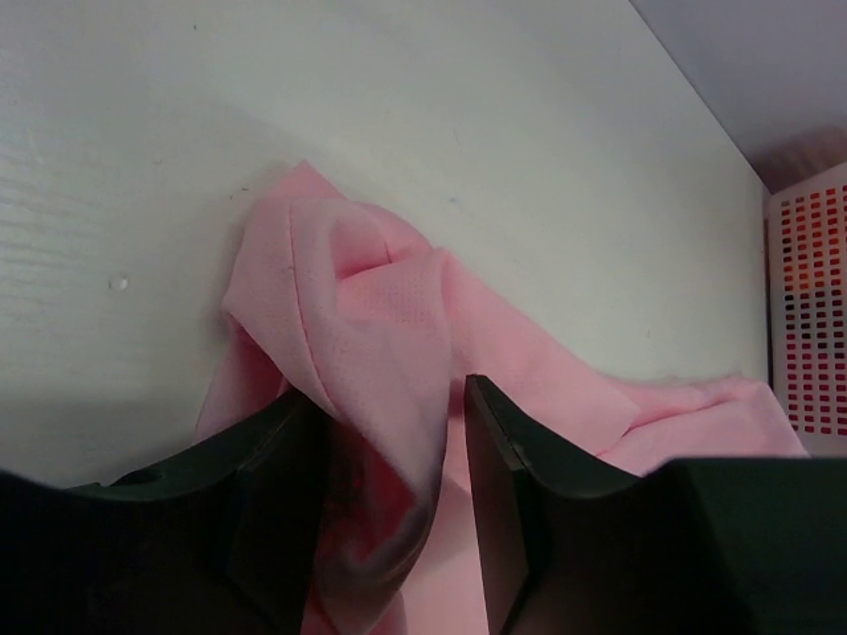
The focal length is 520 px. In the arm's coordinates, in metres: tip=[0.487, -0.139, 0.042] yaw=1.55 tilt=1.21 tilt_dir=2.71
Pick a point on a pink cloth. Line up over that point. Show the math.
Pink cloth: at (354, 314)
Spot straight below the gripper: (398, 384)
Offset right in the picture ≈ -0.018 m
Offset up in the picture ≈ 0.019 m
Picture right, in the arm's axes = (cos(yaw), sin(yaw)) = (cos(1.55), sin(1.55)) = (0.021, 1.000)
Picture up, in the arm's axes = (-sin(yaw), cos(yaw)) = (-1.000, 0.021)
Move = offset right × picture right + offset up × picture up = -0.018 × (0.021, 1.000) + 0.019 × (-1.000, 0.021) = (-0.019, -0.018) m
New position = tip + move = (0.487, -0.139) + (-0.019, -0.018) = (0.468, -0.157) m
Distance to move = √((-0.019)² + (-0.018)²) = 0.026 m
Already lined up (within 0.02 m)? 0.026 ≥ 0.02, so no
